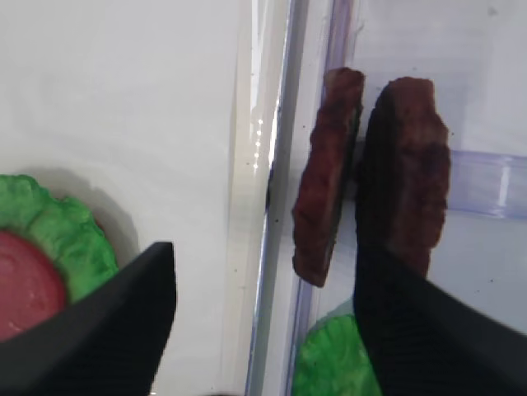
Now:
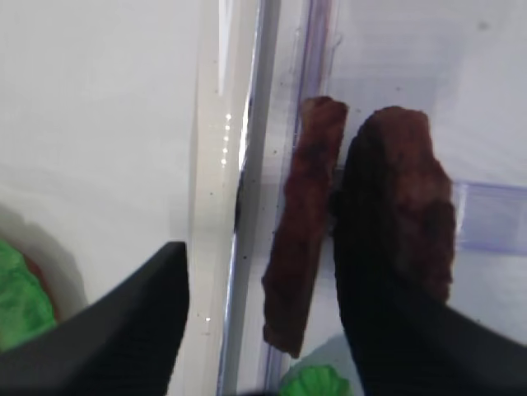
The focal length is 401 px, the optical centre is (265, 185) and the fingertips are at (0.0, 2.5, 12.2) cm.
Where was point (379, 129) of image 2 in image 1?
[391, 94]
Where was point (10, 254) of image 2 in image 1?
[81, 210]
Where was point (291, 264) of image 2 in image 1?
[315, 194]
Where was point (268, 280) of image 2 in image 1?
[296, 209]
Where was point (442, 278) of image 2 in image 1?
[439, 204]
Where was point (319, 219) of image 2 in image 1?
[338, 158]
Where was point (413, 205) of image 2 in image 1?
[415, 146]
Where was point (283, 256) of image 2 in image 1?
[308, 188]
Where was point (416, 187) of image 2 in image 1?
[418, 133]
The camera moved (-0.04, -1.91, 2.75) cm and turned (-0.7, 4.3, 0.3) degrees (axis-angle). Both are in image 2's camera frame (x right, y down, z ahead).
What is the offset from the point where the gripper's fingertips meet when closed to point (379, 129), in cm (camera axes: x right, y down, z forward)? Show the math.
Same point in image 1: (391, 94)
Lens distortion: small
Corrected for the turn = (391, 94) rotated by (0.7, -4.3, -0.3) degrees = (358, 90)
Disparity in y = 90 - 129 = -39 px
Pixels from centre = 90 - 185 = -95 px
Depth = (focal length * move down - pixels from centre * move ahead) / disparity = (401 * (-1.91) - (-95) * 2.75) / (-39) = (-765.91 - (-261.25)) / (-39) = -504.66 / (-39) = 12.9 cm
Right of the camera = (x - centre x) * depth / focal length = (379 - 265) * 12.9 / 401 = 3.7 cm
Down from the camera = (y - centre y) * depth / focal length = (129 - 185) * 12.9 / 401 = -1.8 cm
Offset = (right, down, depth) - fingertips = (3.7, -1.8, 12.9) - (0.0, 2.5, 12.2) = (3.7, -4.3, 0.7) cm
Between the fingers? no
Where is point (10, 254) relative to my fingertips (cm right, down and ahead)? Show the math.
Same point in image 1: (81, 210)
Lens distortion: small
Corrected for the turn = (81, 210) rotated by (0.7, -4.3, -0.3) degrees = (43, 207)
Disparity in y = 207 - 254 = -47 px
Pixels from centre = 207 - 185 = 22 px
Depth = (focal length * move down - pixels from centre * move ahead) / disparity = (401 * (-1.91) - 22 * 2.75) / (-47) = (-765.91 - 60.5) / (-47) = -826.41 / (-47) = 17.6 cm
Right of the camera = (x - centre x) * depth / focal length = (10 - 265) * 17.6 / 401 = -11.2 cm
Down from the camera = (y - centre y) * depth / focal length = (254 - 185) * 17.6 / 401 = 3.0 cm
Offset = (right, down, depth) - fingertips = (-11.2, 3.0, 17.6) - (0.0, 2.5, 12.2) = (-11.2, 0.5, 5.4) cm
Between the fingers? no
